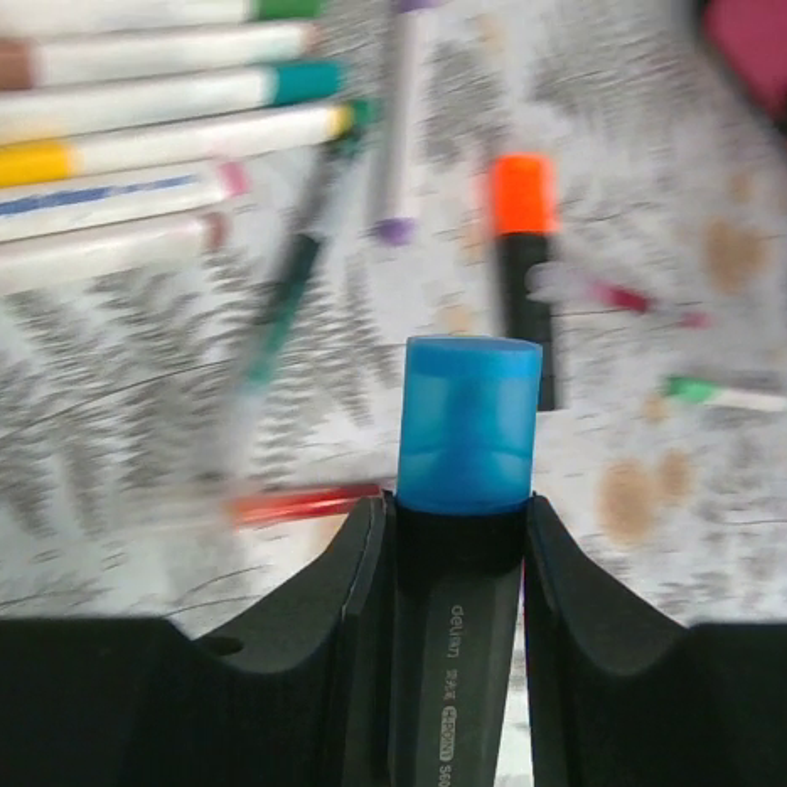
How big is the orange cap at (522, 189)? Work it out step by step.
Actual size ≈ 3.3 cm
Opposite edges: (520, 154), (525, 231)
Size in the image = √((525 - 520)² + (231 - 154)²) = 77 px
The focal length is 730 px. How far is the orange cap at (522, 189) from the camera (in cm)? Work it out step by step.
Depth = focal length · actual size / size in the image = 730 · 3.3 / 77 = 31.3 cm
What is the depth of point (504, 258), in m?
0.295
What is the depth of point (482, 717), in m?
0.143
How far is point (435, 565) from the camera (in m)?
0.133
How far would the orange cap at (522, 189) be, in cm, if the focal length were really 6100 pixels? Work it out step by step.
Depth = focal length · actual size / size in the image = 6100 · 3.3 / 77 = 261.4 cm
